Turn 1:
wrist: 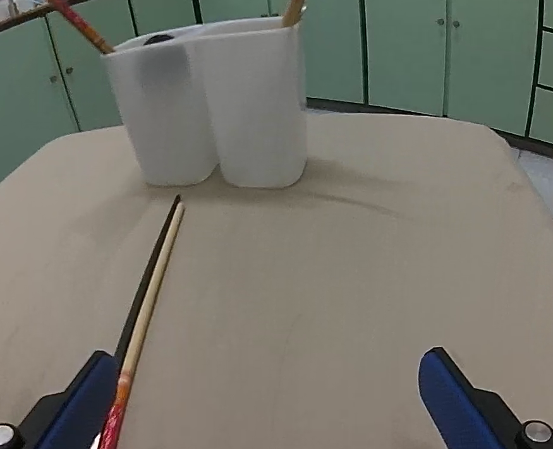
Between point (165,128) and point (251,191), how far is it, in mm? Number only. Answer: 83
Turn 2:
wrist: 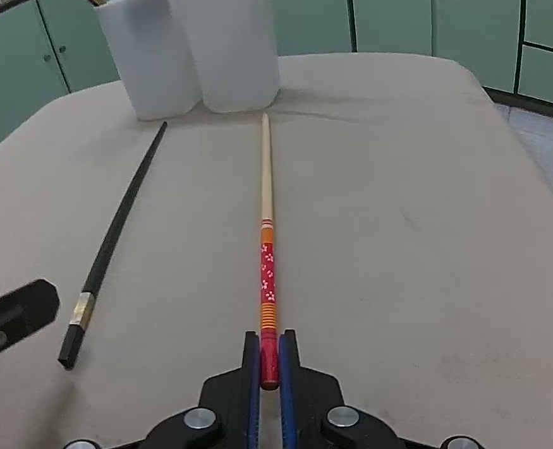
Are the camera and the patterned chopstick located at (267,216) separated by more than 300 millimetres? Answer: No.
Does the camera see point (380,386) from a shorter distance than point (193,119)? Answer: Yes.
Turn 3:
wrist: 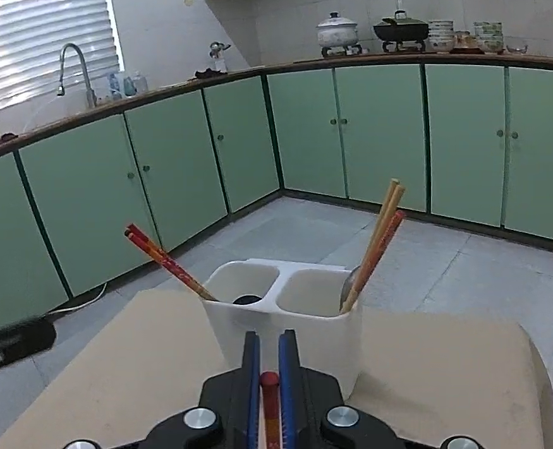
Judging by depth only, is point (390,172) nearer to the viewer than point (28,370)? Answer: No.
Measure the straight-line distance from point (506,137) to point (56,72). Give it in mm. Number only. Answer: 2180
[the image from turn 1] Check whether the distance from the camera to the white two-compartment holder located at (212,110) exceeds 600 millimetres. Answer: No.
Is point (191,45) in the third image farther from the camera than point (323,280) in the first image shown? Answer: Yes.
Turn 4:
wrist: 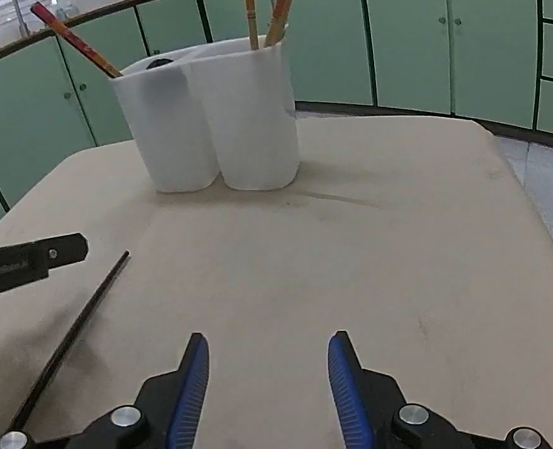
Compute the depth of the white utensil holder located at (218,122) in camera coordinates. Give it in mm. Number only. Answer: 303
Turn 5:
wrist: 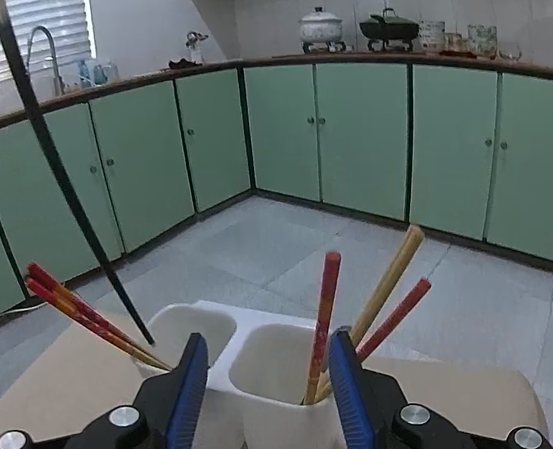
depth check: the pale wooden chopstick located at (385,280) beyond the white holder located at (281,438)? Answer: No.
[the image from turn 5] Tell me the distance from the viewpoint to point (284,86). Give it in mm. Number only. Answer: 1839
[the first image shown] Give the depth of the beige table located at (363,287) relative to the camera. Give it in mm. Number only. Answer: 206
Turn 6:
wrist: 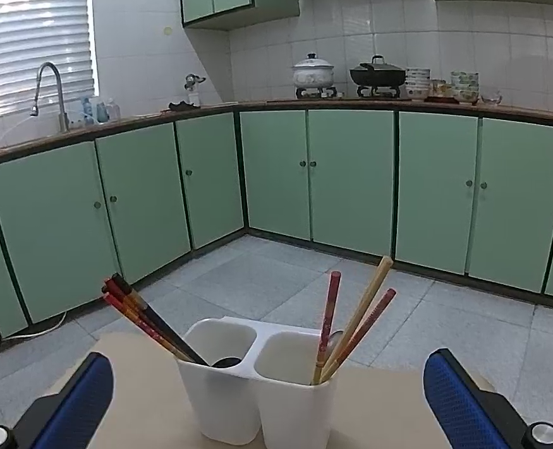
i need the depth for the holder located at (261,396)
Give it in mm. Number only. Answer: 316
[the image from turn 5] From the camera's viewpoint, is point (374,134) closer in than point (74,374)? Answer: No.
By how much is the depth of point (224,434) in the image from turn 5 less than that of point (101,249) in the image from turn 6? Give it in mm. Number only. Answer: 1302
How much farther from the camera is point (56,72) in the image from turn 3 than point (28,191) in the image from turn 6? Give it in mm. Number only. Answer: 436
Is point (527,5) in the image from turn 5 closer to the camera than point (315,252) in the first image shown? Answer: No.
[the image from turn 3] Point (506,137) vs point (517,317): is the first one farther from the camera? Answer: Yes.
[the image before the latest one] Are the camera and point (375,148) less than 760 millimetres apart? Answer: No.
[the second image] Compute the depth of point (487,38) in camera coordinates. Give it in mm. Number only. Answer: 1246
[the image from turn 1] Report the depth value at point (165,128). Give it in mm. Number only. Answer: 284
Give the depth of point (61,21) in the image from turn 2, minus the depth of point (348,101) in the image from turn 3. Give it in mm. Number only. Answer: -511
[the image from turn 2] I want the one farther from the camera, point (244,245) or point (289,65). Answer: point (289,65)
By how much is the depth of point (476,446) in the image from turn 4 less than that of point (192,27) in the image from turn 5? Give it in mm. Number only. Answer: 2197
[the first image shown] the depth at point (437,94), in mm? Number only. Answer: 1469
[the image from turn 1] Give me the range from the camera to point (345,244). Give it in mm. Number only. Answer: 236
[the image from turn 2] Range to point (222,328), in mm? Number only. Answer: 159
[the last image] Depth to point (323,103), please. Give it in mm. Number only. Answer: 1777
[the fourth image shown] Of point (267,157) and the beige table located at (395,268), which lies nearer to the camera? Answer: beige table located at (395,268)
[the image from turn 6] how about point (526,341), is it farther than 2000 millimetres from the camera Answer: No.
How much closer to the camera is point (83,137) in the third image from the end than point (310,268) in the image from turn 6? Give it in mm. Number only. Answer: 385
